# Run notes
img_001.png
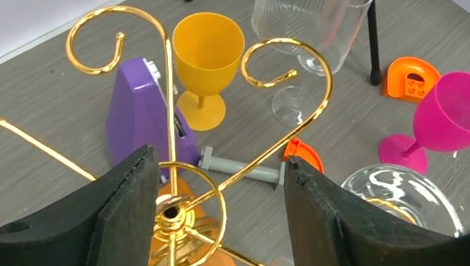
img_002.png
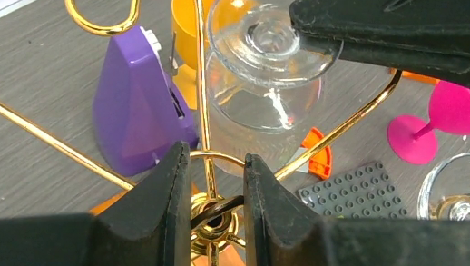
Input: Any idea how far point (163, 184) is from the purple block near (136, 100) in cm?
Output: approximately 25.8 centimeters
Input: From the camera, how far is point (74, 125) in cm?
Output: approximately 48.9 centimeters
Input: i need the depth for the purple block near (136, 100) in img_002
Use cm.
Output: approximately 34.9 centimeters
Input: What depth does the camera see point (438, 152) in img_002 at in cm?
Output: approximately 56.0 centimeters
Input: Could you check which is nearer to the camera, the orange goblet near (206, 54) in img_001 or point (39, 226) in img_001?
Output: point (39, 226) in img_001
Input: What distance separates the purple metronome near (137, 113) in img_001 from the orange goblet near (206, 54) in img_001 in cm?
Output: approximately 14.1 centimeters
